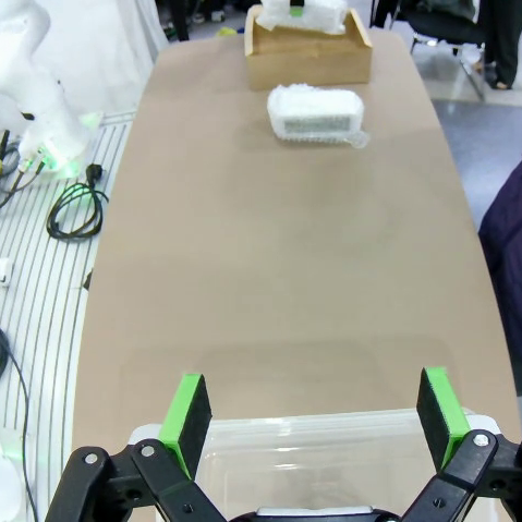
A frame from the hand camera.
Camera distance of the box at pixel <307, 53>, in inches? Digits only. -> 26.5
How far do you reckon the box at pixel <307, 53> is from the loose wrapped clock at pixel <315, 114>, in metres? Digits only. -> 0.176
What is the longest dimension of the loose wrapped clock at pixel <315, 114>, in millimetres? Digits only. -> 155
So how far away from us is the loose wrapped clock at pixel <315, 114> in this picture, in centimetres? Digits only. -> 60.1
